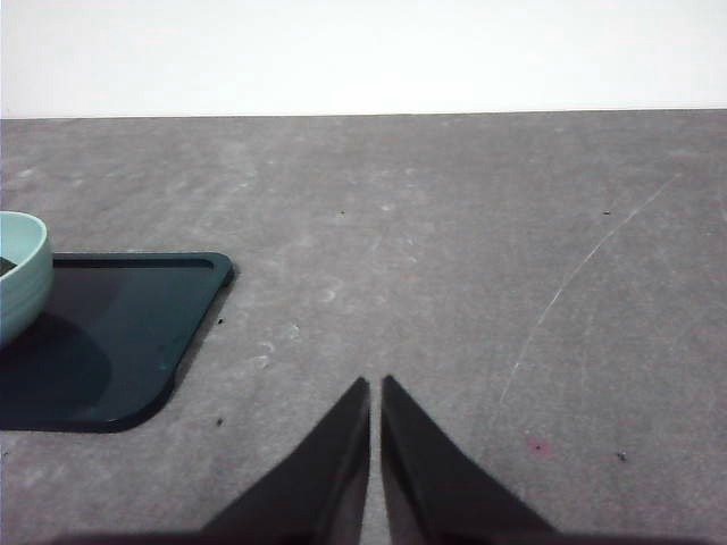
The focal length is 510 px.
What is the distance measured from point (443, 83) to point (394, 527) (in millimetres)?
643

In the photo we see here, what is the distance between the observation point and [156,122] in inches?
27.54

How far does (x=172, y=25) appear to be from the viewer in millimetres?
656

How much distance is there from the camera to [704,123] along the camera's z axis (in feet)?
2.014

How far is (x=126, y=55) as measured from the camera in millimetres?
680

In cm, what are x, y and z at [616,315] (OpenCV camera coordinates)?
(15.3, 2.8, 32.4)

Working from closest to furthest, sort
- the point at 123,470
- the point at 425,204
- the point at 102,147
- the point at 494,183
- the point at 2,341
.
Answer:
the point at 123,470
the point at 2,341
the point at 425,204
the point at 494,183
the point at 102,147

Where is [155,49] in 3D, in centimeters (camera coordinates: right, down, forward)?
(-28.4, -29.0, 67.3)

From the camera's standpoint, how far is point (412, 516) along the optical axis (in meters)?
0.080

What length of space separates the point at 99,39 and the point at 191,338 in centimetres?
55.8

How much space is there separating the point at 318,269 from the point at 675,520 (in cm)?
25.9

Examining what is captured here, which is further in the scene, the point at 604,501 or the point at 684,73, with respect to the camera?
the point at 684,73

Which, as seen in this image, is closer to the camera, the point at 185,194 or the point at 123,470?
the point at 123,470

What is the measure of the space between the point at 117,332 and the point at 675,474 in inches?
12.39

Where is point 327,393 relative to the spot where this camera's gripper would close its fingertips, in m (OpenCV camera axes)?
(-0.025, 0.037, 0.155)

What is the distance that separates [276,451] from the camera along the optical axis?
24.8 centimetres

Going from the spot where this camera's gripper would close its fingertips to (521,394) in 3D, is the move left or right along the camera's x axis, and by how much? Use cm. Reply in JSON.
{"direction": "right", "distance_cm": 7.8}

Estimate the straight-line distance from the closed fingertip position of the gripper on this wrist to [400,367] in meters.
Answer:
0.172

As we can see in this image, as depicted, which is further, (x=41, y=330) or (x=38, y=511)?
(x=41, y=330)

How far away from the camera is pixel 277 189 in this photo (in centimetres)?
50.5

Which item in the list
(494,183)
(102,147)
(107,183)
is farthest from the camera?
(102,147)

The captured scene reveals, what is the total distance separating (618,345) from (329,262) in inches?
7.99

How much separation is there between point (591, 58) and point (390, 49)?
0.249m

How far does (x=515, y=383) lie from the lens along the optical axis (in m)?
0.279

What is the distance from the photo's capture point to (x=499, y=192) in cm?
47.8

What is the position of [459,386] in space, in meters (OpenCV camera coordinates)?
(0.047, 0.063, 0.278)

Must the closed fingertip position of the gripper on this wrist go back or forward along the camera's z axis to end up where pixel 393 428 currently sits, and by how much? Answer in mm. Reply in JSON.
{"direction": "back", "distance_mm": 28}
